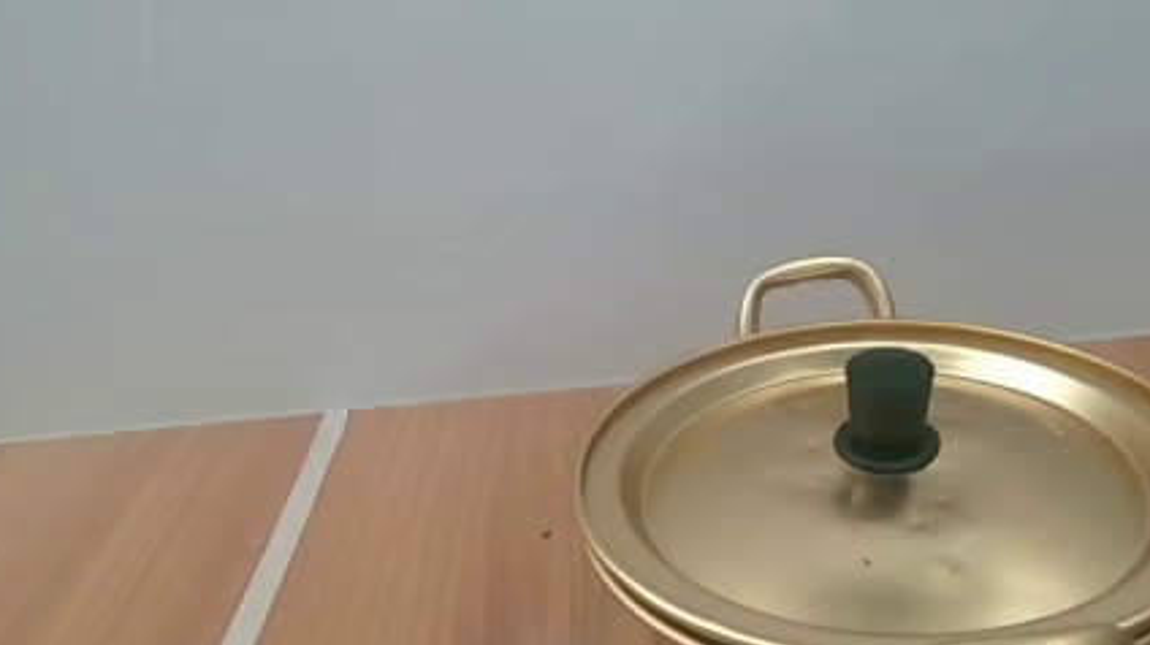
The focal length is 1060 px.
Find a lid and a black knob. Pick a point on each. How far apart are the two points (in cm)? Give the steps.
Lid: at (855, 494), depth ≈ 26.7 cm
Black knob: at (885, 440), depth ≈ 27.2 cm
Offset across the image ≈ 1.6 cm
Depth offset = 27.2 - 26.7 = 0.5 cm
Straight-line distance = sqrt(offset across the image^2 + depth offset^2) = sqrt(1.6^2 + 0.5^2) = 1.7 cm
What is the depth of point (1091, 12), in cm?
41.5
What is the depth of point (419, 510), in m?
0.418
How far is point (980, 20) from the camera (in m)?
0.415
